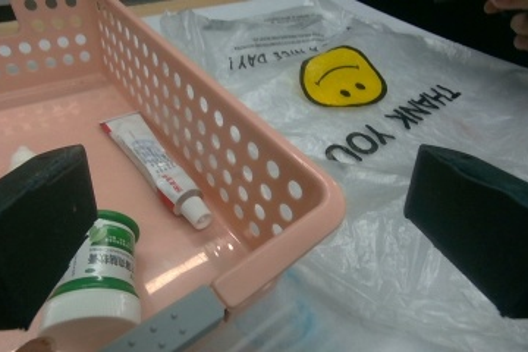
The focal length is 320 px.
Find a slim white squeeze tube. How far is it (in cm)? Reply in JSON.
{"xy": [175, 187], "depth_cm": 20.0}
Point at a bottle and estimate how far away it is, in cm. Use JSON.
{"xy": [91, 311], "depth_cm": 12.7}
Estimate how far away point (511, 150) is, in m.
0.299
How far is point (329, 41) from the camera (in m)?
0.428
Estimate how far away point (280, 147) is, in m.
0.143
